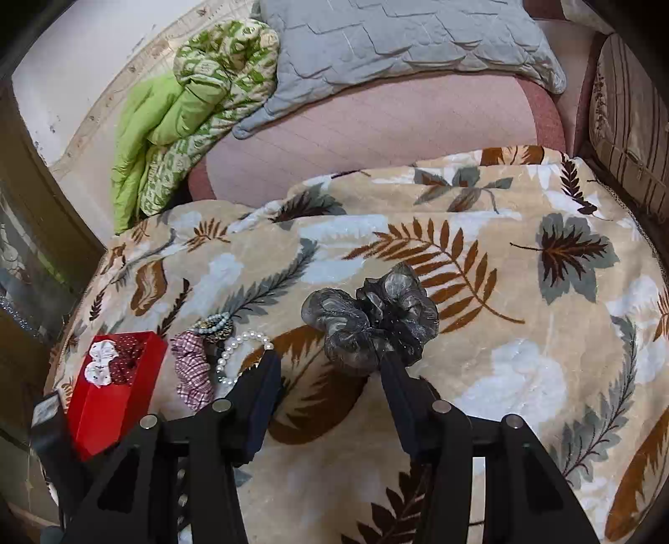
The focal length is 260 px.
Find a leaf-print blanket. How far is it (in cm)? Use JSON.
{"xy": [522, 317], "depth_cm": 18.3}
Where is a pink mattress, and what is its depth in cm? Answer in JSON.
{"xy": [368, 138], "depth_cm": 35.9}
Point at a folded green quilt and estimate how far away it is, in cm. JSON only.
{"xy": [180, 121], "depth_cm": 37.1}
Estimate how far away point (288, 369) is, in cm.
23.8
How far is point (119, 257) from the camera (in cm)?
55.2
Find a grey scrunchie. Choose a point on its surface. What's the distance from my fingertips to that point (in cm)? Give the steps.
Where the fingertips would meet: at (332, 360), depth ≈ 12.9 cm
Grey scrunchie: at (371, 317), depth ≈ 19.5 cm
Ahead = object depth - fingertip depth = 19.5 - 12.9 = 6.6 cm
Right of the fingertips ≈ 3.1 cm
Down from the fingertips ≈ -1.5 cm
Straight-line distance = sqrt(ahead^2 + right^2 + down^2) = sqrt(6.6^2 + 3.1^2 + (-1.5)^2) = 7.4 cm
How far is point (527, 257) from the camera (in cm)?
21.5
